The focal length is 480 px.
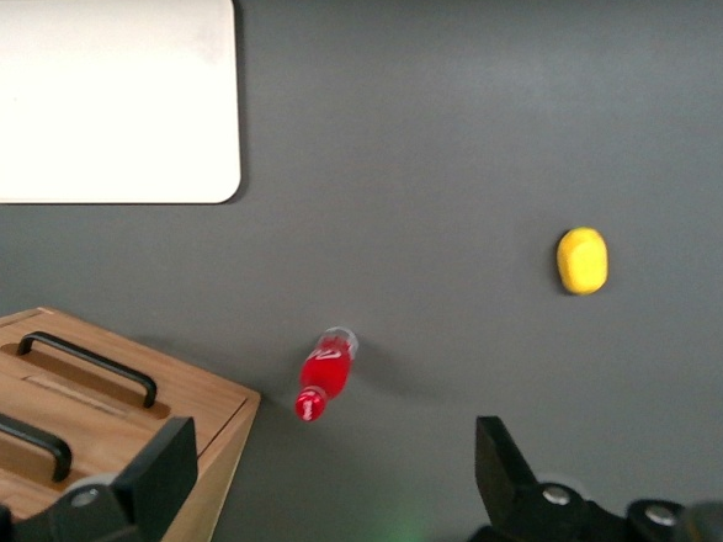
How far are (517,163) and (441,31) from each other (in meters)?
0.182

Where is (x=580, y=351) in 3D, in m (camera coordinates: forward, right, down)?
(0.614, 0.284, 0.104)

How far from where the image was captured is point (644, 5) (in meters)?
0.535

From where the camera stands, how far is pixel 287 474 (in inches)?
26.94

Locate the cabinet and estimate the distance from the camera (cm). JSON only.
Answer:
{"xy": [97, 410], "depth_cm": 49.8}

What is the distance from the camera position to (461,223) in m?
0.598

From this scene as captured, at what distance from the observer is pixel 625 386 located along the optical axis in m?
0.617

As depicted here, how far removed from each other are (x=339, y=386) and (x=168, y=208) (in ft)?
1.082

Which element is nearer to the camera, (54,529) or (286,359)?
(54,529)

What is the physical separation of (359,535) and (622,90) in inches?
27.11

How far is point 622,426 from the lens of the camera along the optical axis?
24.73 inches

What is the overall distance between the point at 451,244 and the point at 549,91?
21.6cm

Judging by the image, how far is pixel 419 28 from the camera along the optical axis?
22.05 inches

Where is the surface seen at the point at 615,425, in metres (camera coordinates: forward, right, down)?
(0.628, 0.336, 0.205)

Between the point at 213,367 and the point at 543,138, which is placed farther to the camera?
the point at 213,367

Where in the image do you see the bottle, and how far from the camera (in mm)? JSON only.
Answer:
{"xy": [327, 373], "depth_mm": 509}

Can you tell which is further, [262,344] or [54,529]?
[262,344]

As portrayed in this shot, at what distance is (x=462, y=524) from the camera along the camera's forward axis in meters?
0.674

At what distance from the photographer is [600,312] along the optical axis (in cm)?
60.3
